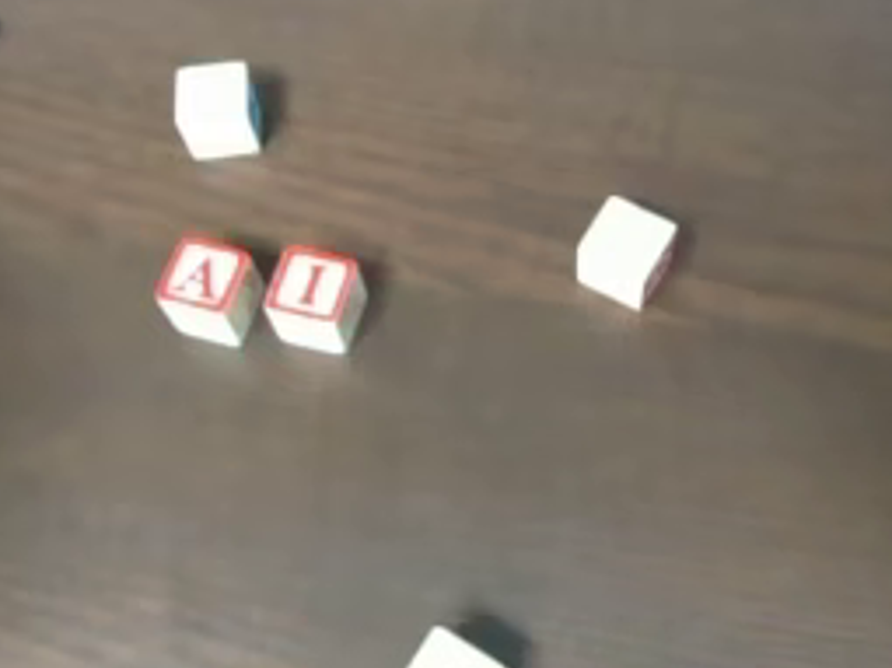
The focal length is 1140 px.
> Based on the photo, is the block seen at [208, 281] too wide to grip with fingers that open to 1 inch? Reply YES or NO.
YES
> Which way, right or left, should the block seen at [208, 281] be shifted to be centred horizontally in the image?
right
